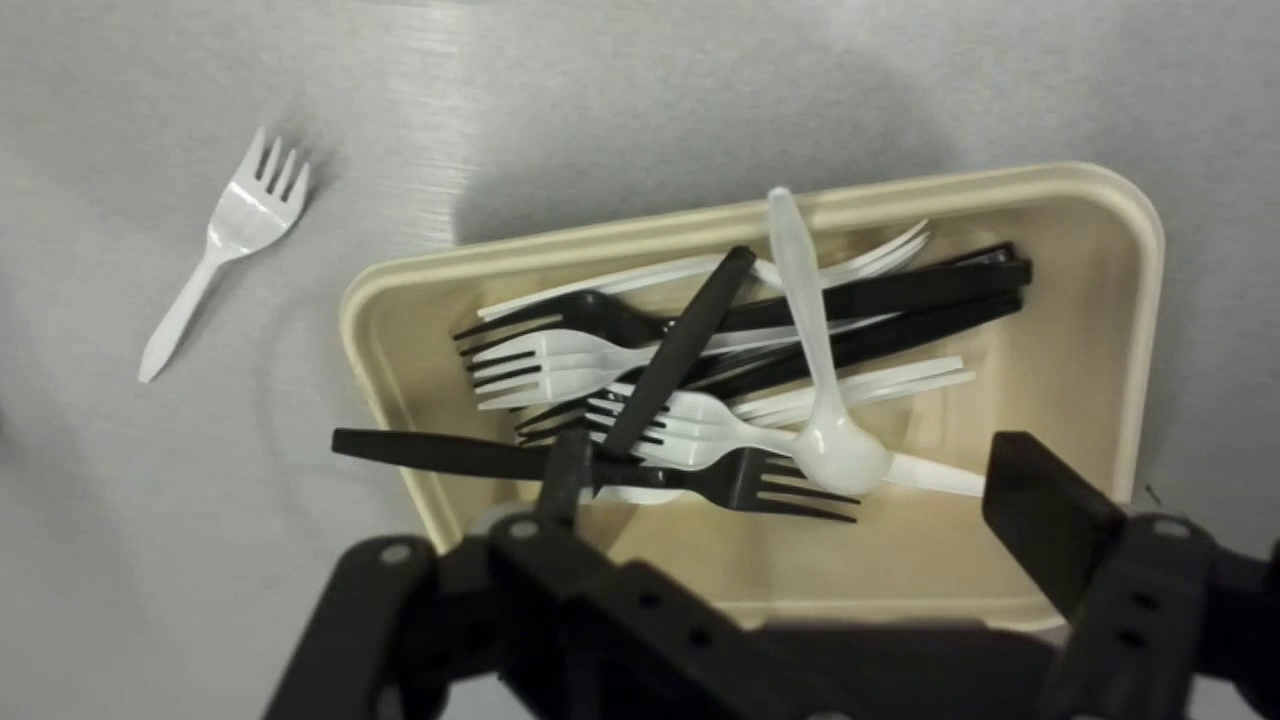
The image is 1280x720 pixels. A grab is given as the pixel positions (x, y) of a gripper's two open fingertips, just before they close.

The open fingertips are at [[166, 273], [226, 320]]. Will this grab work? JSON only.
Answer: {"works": true}

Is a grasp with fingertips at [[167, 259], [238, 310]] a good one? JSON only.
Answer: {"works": true}

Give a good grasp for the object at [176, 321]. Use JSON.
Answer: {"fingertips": [[184, 232], [261, 291]]}

